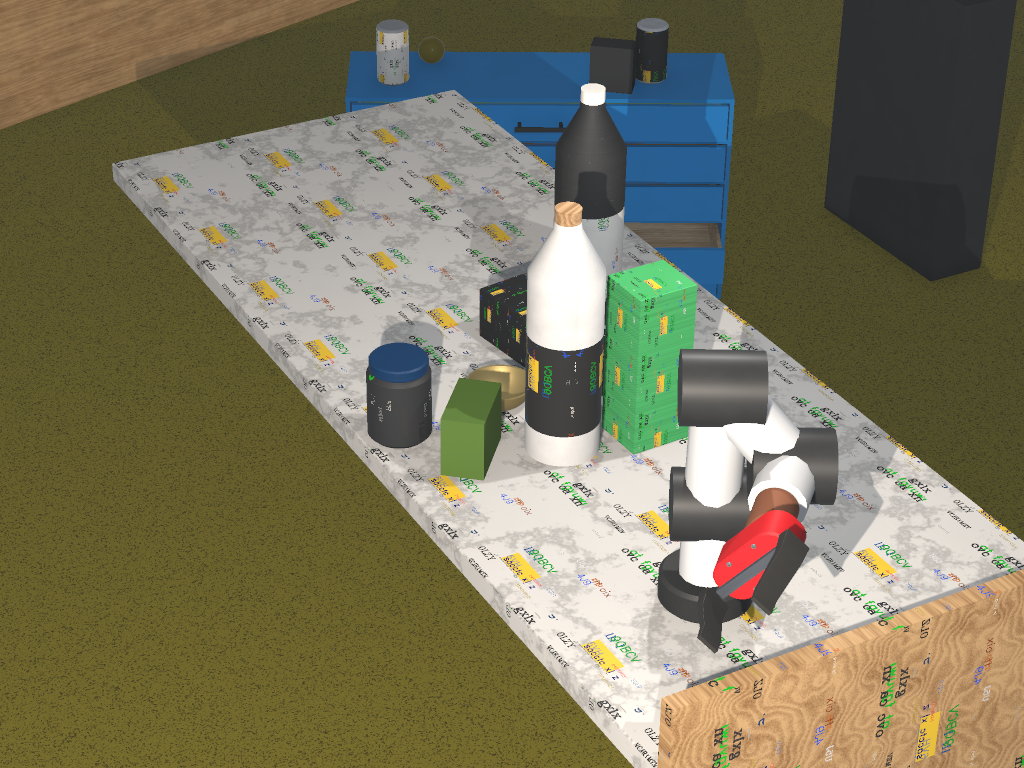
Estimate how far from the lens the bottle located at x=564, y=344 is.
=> 253 cm
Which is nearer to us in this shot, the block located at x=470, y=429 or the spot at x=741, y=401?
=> the spot at x=741, y=401
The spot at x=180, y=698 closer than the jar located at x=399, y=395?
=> no
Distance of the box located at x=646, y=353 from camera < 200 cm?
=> no
